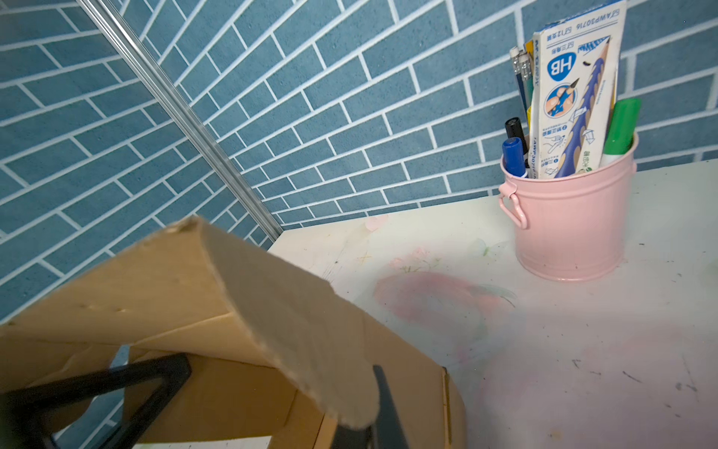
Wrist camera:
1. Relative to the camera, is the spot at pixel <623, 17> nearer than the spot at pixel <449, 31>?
Yes
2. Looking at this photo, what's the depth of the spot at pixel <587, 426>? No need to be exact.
180 mm
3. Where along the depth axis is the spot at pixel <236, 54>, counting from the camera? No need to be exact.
446 mm
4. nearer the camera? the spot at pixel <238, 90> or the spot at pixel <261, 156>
The spot at pixel <238, 90>
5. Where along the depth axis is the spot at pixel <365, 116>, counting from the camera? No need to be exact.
425 mm
